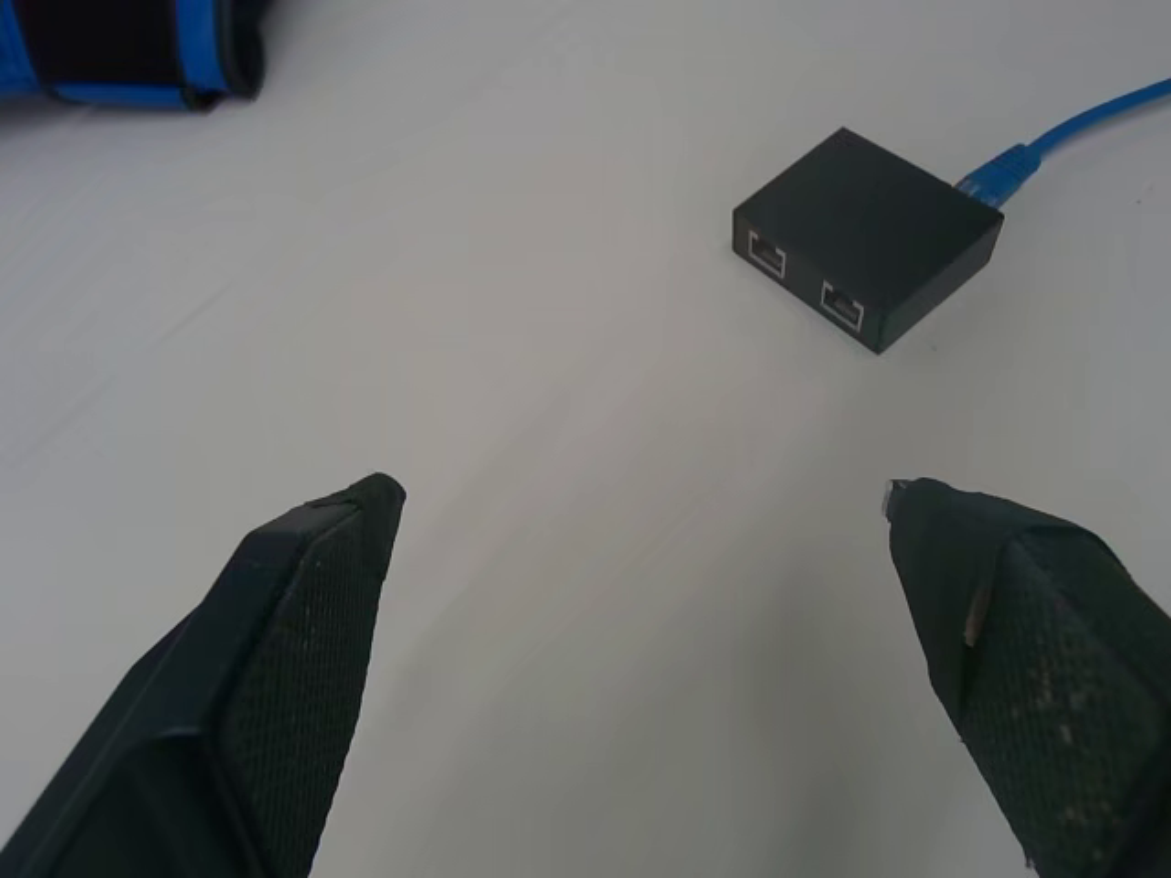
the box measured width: 5.9 cm
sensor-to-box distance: 19.4 cm
